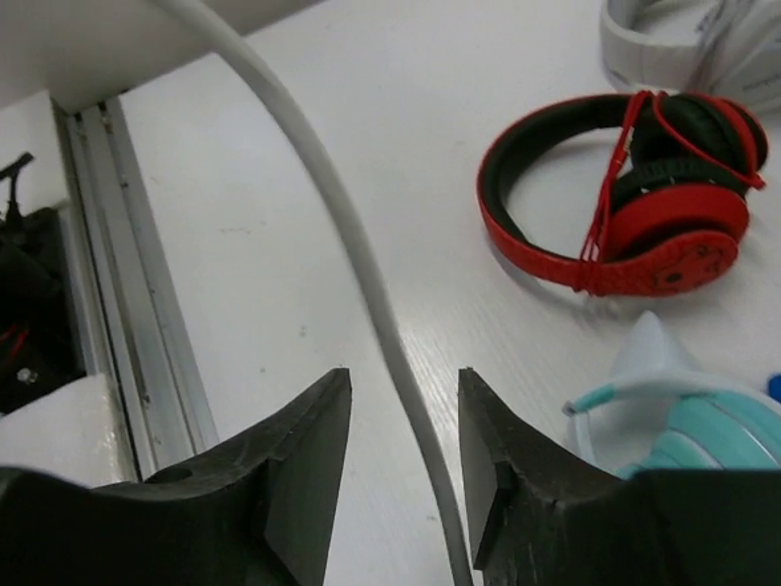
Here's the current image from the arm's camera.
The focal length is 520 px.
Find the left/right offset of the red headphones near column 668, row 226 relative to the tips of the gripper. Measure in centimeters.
right 14.6 cm

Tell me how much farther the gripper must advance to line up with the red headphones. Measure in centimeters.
around 14.9 cm

